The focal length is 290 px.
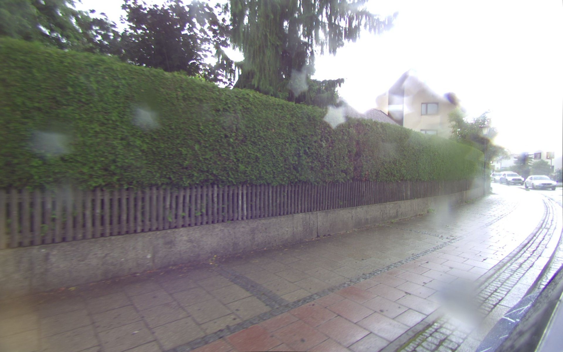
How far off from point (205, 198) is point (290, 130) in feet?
6.34

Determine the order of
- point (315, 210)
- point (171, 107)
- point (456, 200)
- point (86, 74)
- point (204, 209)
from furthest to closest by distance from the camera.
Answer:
1. point (456, 200)
2. point (315, 210)
3. point (204, 209)
4. point (171, 107)
5. point (86, 74)

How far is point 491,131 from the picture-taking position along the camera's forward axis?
17.8m

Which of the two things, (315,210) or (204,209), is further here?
(315,210)

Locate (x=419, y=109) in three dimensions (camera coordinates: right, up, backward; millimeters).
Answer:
(16066, 6849, -32939)

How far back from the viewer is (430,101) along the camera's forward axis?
32.8m

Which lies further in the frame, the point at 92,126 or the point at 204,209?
the point at 204,209

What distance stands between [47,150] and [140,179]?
3.20 feet

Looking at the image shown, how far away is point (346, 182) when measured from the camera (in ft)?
21.3

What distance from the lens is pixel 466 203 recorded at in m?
12.7

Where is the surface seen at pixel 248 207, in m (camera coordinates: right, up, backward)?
(-0.47, -0.55, -4.78)

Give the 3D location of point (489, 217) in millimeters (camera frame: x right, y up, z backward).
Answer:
(6462, -1315, -8895)

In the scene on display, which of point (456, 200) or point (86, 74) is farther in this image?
point (456, 200)

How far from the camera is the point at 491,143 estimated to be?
17.6 m

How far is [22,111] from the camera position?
291cm

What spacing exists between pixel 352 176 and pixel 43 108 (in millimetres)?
5849

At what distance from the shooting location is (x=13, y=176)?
9.47 feet

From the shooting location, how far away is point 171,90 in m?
3.85

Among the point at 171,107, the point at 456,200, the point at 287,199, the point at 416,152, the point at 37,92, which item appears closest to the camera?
the point at 37,92

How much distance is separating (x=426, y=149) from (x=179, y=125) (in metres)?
8.22

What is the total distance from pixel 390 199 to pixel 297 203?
3.58 metres

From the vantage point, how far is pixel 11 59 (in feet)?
9.42

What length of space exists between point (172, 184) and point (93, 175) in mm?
937
